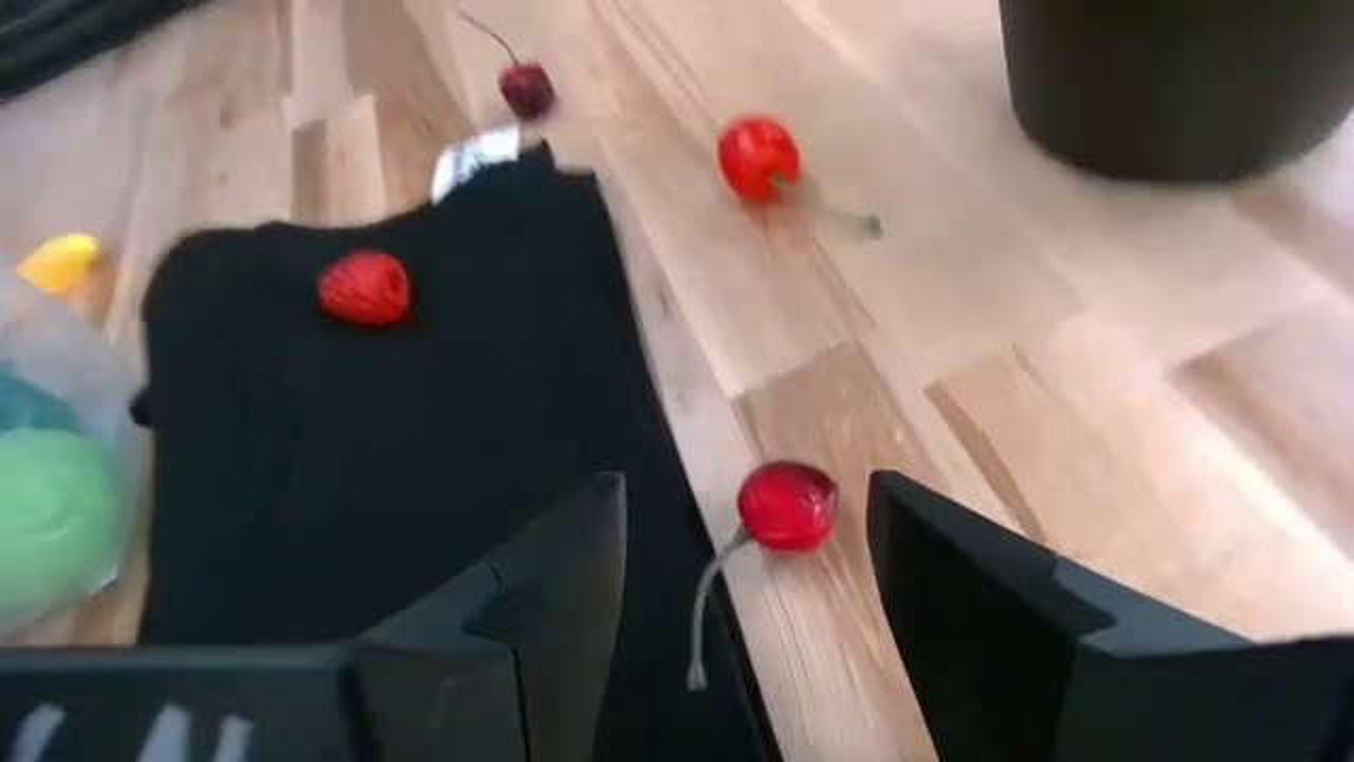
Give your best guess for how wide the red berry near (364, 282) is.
Measured across, the red berry near (364, 282) comes to 0.028 m.
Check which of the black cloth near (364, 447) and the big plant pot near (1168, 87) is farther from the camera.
Of the black cloth near (364, 447) and the big plant pot near (1168, 87), the one sitting further away is the black cloth.
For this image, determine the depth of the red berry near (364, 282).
Looking through the camera, the red berry near (364, 282) is about 0.218 m away.
